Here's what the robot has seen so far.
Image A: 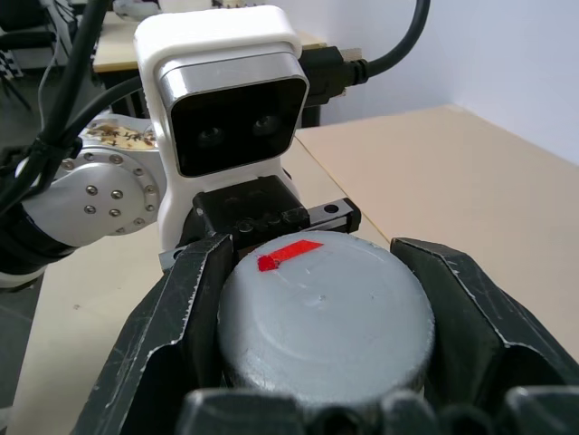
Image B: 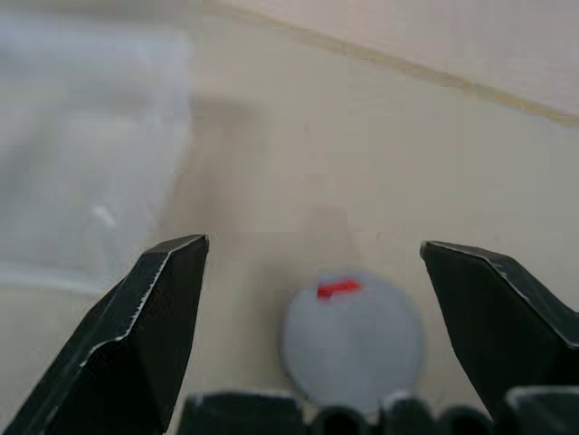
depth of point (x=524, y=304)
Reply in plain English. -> Point (x=524, y=304) sits about 6.4cm away.
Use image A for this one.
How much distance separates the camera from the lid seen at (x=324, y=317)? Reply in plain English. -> 7.3cm or so.
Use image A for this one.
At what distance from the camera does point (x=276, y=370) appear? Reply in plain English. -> It's 6.5cm away.
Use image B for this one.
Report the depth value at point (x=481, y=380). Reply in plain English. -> Approximately 7.6cm.
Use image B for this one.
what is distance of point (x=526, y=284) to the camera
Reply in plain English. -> It's roughly 6.7cm from the lens.
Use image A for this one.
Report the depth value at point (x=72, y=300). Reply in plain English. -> Looks like 36.5cm.
